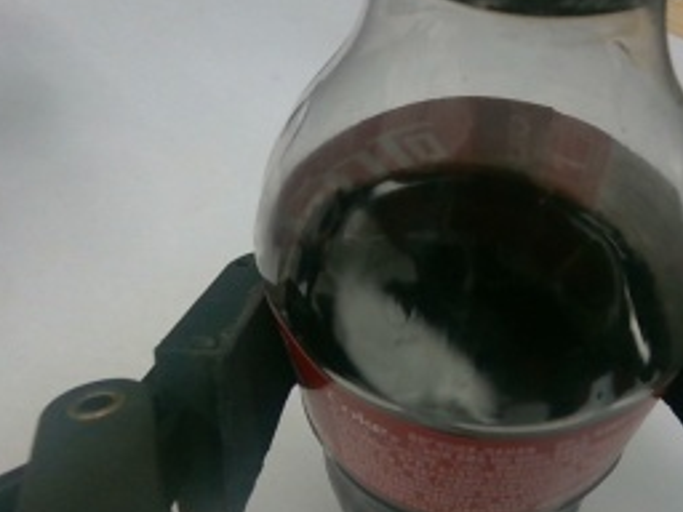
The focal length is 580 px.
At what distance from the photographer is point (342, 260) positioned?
0.069 metres

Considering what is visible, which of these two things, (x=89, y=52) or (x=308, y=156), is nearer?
(x=308, y=156)

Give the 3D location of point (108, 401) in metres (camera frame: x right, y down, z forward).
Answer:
(-0.027, 0.017, 0.071)

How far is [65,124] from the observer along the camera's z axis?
32.4cm

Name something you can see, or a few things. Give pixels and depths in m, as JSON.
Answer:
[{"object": "bottle", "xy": [481, 292], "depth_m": 0.063}, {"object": "red label", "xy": [468, 462], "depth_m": 0.070}]

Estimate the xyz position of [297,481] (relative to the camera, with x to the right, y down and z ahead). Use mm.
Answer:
(-13, 72, 189)

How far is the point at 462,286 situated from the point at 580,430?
0.076ft

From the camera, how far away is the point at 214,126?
0.315m

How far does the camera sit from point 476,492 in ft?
0.244

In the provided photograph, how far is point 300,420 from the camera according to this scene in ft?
0.663

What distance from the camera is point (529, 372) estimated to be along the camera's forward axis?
6.4cm

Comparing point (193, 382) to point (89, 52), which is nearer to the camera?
point (193, 382)

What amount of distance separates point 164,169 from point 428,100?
25.1 cm

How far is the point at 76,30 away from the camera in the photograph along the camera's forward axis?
0.388m

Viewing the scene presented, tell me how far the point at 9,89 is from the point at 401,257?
353 mm

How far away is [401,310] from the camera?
6.6 cm

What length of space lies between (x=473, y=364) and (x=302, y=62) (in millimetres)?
319
